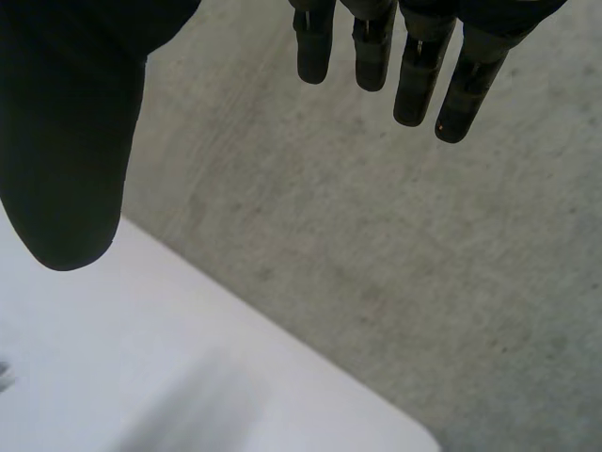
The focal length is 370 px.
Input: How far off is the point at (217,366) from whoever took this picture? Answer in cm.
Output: Close to 54.7 cm.
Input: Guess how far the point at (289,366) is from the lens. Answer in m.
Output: Roughly 0.636 m.
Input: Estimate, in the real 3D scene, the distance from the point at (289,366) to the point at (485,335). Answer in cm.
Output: Roughly 35.3 cm.
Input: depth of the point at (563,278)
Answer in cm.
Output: It's roughly 62.0 cm from the lens.
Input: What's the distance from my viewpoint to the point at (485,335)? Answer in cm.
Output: Looks like 65.6 cm.
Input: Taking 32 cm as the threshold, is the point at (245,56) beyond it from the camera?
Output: yes
